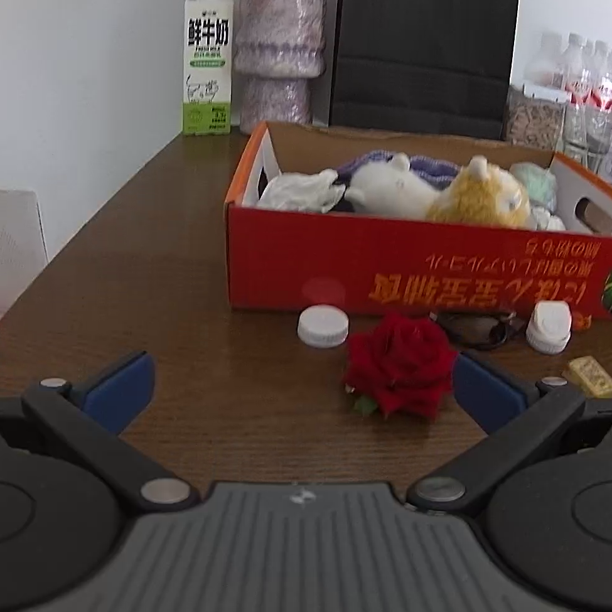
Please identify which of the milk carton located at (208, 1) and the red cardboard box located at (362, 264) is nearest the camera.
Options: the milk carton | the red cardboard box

the red cardboard box

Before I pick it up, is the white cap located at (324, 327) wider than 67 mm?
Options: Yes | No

No

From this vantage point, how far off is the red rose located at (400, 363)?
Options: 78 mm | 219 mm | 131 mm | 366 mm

219 mm

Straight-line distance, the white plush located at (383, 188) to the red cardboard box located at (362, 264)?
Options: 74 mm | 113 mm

74 mm

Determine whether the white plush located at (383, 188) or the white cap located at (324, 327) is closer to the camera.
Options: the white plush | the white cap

the white cap

